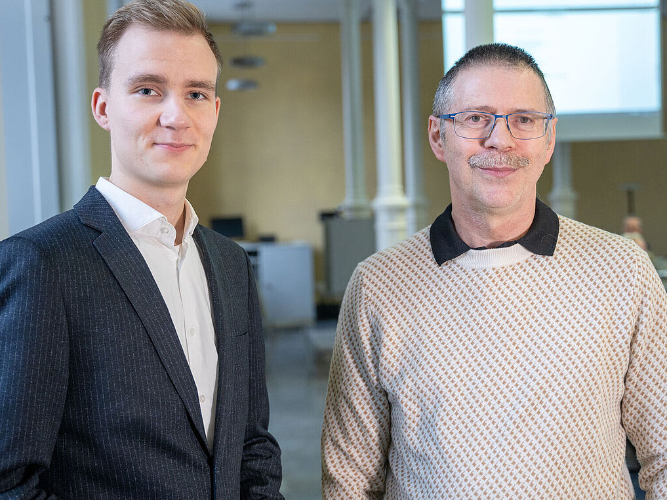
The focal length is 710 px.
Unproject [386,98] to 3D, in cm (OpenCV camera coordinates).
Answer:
(56, -161, 753)

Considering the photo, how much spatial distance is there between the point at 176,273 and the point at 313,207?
39.8ft

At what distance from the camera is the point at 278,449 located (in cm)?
145

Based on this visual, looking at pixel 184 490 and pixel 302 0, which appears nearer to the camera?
pixel 184 490

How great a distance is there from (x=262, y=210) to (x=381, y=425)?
38.8 feet

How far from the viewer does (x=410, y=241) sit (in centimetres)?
164

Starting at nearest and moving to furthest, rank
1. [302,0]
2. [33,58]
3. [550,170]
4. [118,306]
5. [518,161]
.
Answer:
1. [118,306]
2. [518,161]
3. [33,58]
4. [302,0]
5. [550,170]

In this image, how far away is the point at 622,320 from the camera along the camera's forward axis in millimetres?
1437

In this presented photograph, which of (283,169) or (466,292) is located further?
(283,169)

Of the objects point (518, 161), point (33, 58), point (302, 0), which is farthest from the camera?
point (302, 0)

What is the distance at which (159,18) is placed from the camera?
3.86 feet

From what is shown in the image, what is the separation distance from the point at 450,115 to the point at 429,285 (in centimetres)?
36

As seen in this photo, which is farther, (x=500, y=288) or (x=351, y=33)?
(x=351, y=33)

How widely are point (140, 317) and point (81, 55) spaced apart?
252 cm

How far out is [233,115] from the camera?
512 inches

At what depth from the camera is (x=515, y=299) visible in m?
1.47

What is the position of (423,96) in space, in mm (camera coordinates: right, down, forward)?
(1735, -2973, 13754)

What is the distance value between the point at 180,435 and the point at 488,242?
76 cm

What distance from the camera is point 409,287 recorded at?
154 centimetres

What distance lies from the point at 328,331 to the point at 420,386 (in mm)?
6532

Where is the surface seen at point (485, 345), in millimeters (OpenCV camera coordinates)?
(309, 194, 1448)

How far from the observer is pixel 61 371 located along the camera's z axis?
1026 millimetres

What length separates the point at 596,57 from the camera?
27.1 feet
